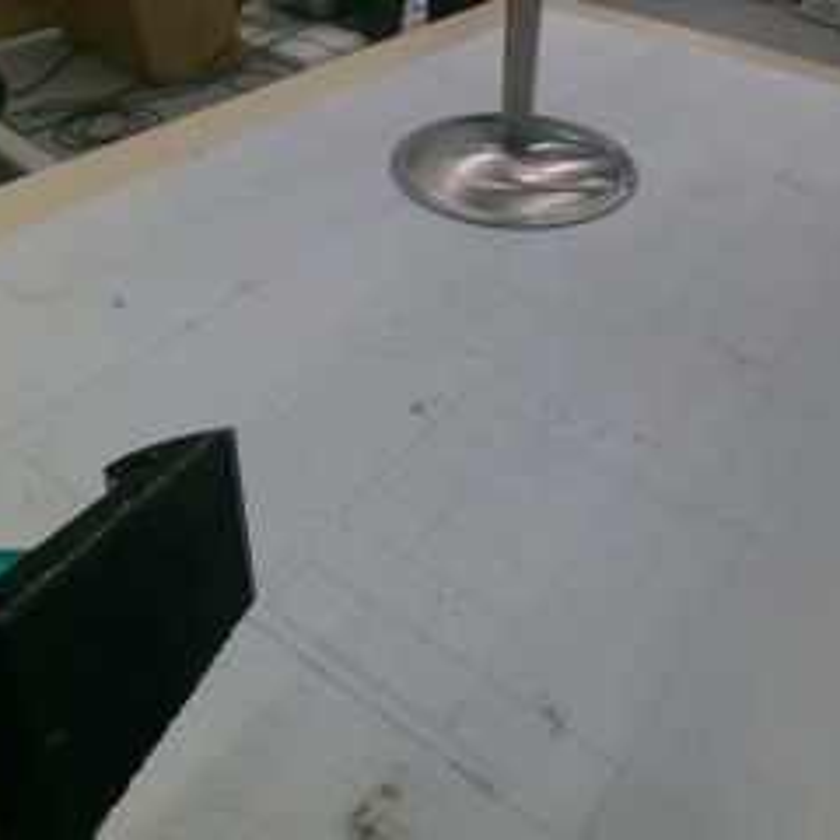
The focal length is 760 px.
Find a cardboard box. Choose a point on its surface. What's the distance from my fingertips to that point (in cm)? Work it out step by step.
Where the fingertips would meet: pixel (600, 470), depth ~ 11.4 cm
Cardboard box: pixel (166, 40), depth ~ 194.8 cm
Forward = object depth - fingertip depth = 194.8 - 11.4 = 183.4 cm
Right of the fingertips ~ -96.5 cm
Down from the fingertips ~ -98.9 cm
Distance = sqrt(forward**2 + right**2 + down**2) = sqrt(183.4**2 + (-96.5)**2 + (-98.9)**2) = 229.6 cm
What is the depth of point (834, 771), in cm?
21.7
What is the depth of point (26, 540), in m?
0.25
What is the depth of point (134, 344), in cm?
32.8
